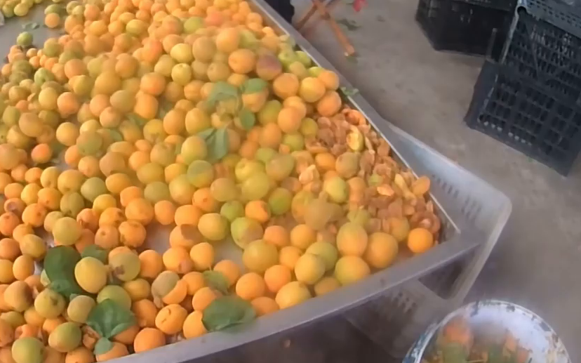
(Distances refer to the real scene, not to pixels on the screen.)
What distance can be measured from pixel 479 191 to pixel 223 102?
0.641m

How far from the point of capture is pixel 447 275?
1.068 metres

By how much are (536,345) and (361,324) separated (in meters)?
0.414

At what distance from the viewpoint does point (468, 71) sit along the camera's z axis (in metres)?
1.806

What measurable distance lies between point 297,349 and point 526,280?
0.711m

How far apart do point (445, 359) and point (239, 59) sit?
0.606 m

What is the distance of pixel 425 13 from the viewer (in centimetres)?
206.7

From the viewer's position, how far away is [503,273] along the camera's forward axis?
112.7 cm

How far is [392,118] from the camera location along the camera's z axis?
1.608m

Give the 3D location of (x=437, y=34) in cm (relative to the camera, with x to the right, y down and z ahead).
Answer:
(76.9, -71.9, 200.5)

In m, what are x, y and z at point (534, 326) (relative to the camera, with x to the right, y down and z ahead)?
(0.432, 0.245, 0.628)

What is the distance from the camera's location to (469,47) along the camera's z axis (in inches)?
74.97

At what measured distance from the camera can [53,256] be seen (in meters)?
0.484

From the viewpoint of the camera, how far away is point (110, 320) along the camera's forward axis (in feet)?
1.522

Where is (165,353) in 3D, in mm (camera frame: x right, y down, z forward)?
(-133, 195, 443)

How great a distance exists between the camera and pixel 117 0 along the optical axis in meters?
1.046
